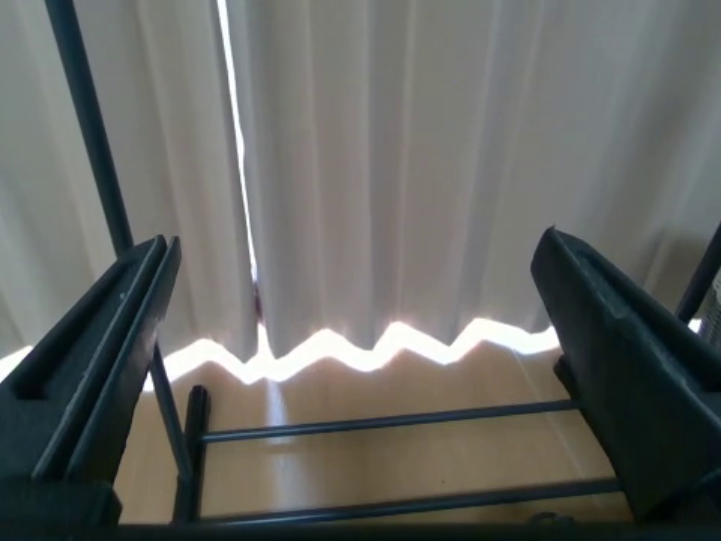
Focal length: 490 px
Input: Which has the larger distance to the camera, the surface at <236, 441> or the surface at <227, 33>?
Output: surface at <236, 441>
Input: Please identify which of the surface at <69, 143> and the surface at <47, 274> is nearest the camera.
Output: surface at <69, 143>
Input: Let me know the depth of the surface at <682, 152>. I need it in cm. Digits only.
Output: 88.0
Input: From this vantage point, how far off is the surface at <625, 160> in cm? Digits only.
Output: 87.3
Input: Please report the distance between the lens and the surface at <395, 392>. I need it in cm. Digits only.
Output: 99.0
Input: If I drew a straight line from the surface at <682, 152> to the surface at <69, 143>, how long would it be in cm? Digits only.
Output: 101.0
